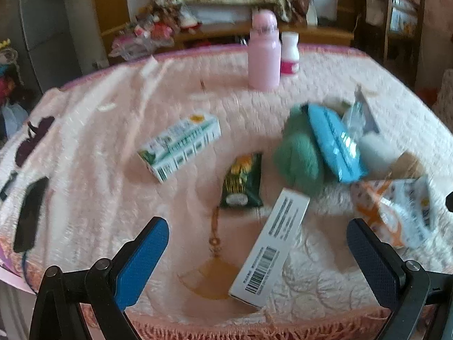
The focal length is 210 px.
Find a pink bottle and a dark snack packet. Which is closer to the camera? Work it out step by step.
Pink bottle: pixel (265, 48), depth ≈ 36.8 cm
Dark snack packet: pixel (242, 180), depth ≈ 23.5 cm
Depths: 23.5 < 36.8
Answer: dark snack packet
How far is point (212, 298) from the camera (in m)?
0.165
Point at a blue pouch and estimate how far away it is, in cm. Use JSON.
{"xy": [339, 151], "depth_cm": 23.6}
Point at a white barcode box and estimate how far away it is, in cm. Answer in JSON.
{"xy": [253, 283], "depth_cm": 13.3}
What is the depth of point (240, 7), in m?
1.357
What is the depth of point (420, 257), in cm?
17.3
